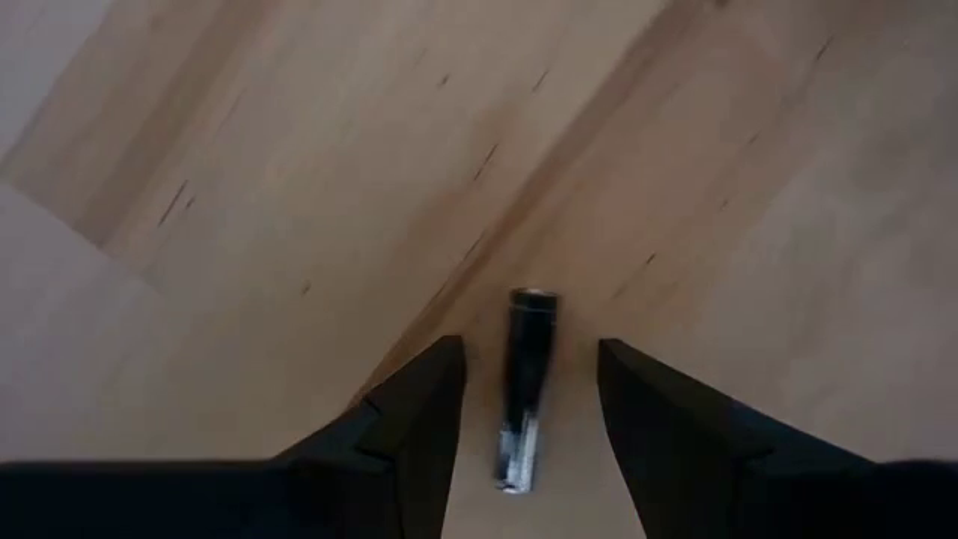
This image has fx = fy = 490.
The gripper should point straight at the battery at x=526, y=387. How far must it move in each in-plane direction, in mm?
Roughly 0 millimeters to the left and 4 millimeters down.
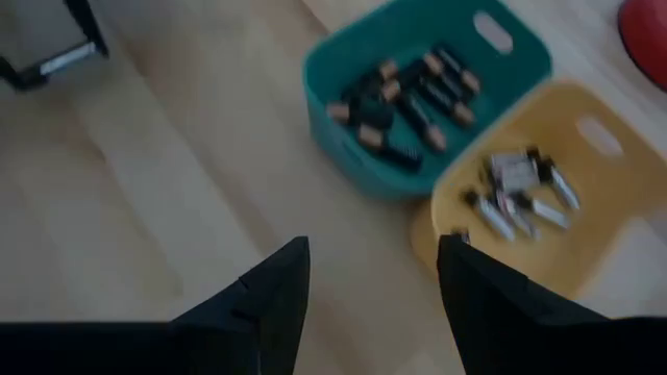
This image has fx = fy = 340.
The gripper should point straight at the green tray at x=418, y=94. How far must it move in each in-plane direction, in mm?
Roughly 52 millimeters to the right and 33 millimeters up.
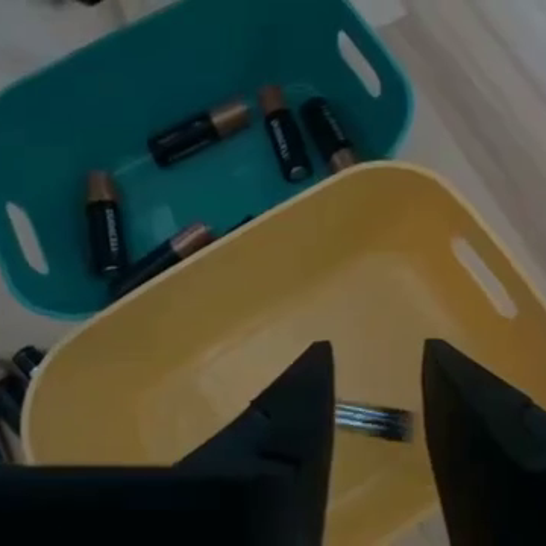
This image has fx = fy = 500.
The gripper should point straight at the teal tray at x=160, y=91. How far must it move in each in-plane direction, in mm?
Roughly 83 millimeters to the left and 55 millimeters up.
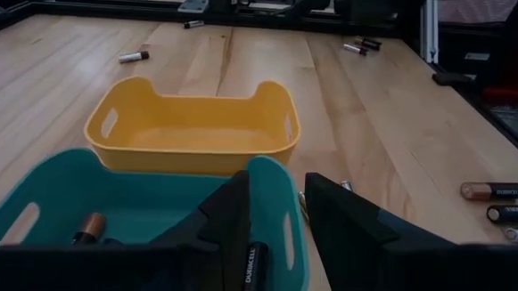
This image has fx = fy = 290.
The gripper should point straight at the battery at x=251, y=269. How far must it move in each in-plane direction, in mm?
Roughly 9 millimeters to the left and 81 millimeters down.
